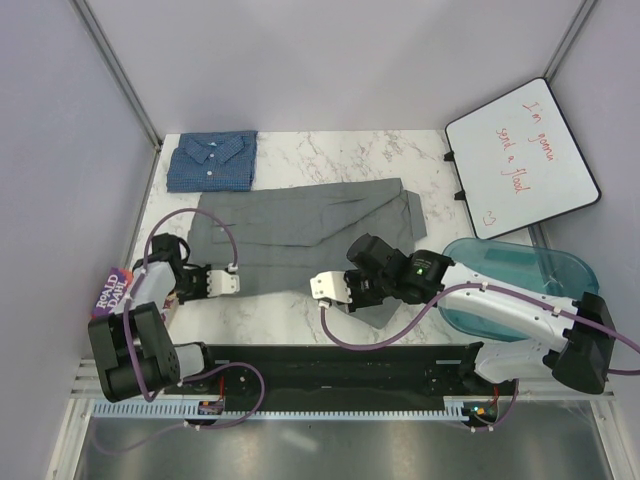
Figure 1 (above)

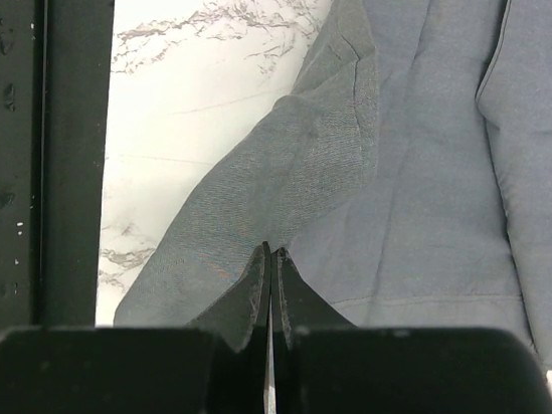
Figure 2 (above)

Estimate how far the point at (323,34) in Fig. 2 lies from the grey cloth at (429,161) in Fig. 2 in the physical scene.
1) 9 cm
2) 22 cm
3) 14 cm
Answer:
3)
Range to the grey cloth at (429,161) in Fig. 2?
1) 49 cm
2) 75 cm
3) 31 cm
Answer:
3)
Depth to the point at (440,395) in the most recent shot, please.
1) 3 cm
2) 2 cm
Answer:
1)
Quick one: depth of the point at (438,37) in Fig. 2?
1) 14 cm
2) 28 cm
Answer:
2)
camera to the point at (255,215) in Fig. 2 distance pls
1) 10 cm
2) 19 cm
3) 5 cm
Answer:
2)
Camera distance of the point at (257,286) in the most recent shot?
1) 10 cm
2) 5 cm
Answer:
1)
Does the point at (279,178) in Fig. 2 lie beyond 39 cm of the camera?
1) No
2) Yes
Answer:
1)
